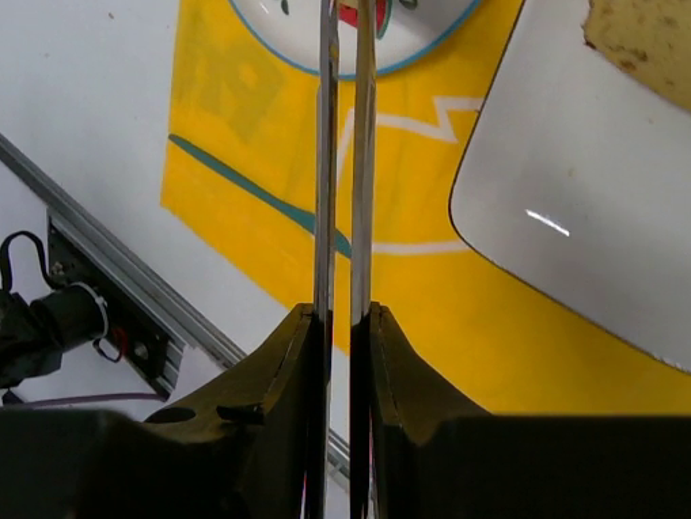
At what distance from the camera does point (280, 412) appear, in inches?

3 in

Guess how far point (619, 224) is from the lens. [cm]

24 cm

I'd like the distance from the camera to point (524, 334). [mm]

299 mm

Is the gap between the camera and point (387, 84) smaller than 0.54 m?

Yep

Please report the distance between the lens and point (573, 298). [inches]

10 in

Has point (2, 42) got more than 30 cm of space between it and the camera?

Yep

